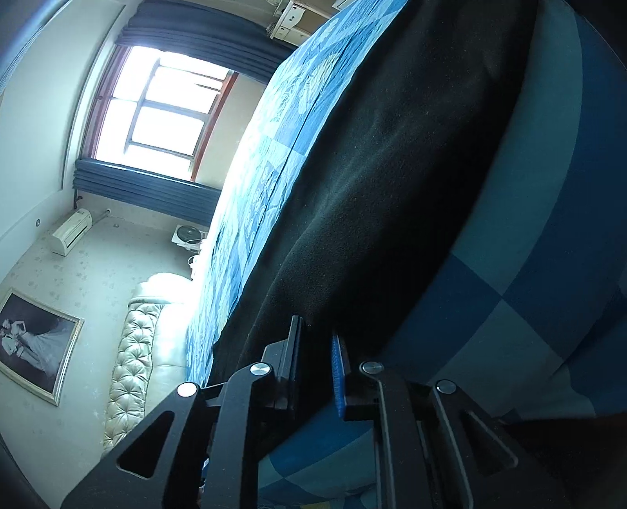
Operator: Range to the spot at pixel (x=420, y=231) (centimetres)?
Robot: The camera's distance to the spot at pixel (x=420, y=231) comes out to 9 cm.
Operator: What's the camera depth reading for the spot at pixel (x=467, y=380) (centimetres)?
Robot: The depth of the spot at pixel (x=467, y=380) is 7 cm.
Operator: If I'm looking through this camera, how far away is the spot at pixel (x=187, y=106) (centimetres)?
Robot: From where the picture was taken, the spot at pixel (x=187, y=106) is about 233 cm away.
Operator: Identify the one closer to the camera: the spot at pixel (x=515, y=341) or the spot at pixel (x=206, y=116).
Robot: Of the spot at pixel (x=515, y=341) and the spot at pixel (x=206, y=116), nearest the camera position is the spot at pixel (x=515, y=341).
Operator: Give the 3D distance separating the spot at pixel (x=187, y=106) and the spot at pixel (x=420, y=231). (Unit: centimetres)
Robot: Straight-line distance, the spot at pixel (x=187, y=106) to the spot at pixel (x=420, y=231): 350 cm.
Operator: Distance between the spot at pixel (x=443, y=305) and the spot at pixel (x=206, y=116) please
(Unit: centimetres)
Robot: The 3D distance between the spot at pixel (x=443, y=305) and the spot at pixel (x=206, y=116) comes to 345 cm.
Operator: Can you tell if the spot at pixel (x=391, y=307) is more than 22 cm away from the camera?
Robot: no
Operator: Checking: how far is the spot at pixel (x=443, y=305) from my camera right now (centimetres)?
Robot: Seen from the camera, the spot at pixel (x=443, y=305) lies at a depth of 9 cm.
